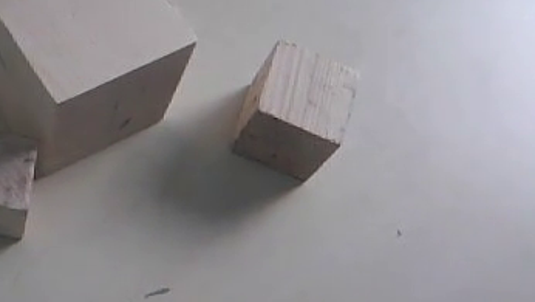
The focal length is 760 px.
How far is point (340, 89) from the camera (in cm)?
40.9
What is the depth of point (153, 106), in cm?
40.6
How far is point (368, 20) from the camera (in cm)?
49.9
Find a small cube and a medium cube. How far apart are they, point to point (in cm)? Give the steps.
Small cube: at (296, 113), depth ≈ 39.6 cm
Medium cube: at (79, 44), depth ≈ 34.6 cm
Gap in the image plane ≈ 10.8 cm
Depth gap = 39.6 - 34.6 = 5.0 cm
Straight-line distance = √(gap in the image plane² + depth gap²) = √(10.8² + 5.0²) = 11.9 cm
